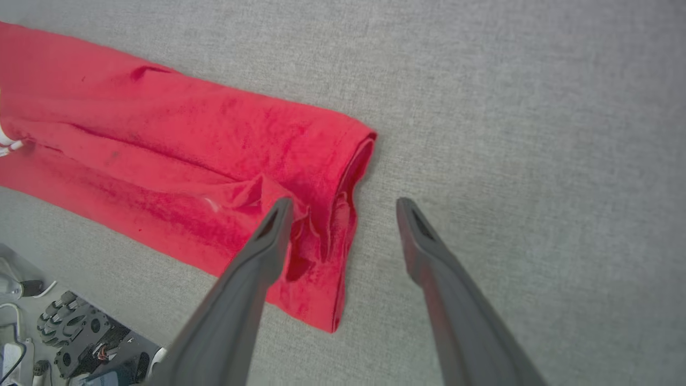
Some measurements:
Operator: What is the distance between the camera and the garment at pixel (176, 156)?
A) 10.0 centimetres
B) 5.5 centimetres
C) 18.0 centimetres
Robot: C
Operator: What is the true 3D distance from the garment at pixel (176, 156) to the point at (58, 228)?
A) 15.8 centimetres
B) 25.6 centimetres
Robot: A
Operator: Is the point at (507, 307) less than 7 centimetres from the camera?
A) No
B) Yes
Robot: A
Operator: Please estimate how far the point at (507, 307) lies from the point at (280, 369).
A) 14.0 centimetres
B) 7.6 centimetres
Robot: A
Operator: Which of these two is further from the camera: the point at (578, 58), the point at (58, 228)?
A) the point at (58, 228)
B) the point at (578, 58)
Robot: A
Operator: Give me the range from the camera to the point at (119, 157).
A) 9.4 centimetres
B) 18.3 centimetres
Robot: B
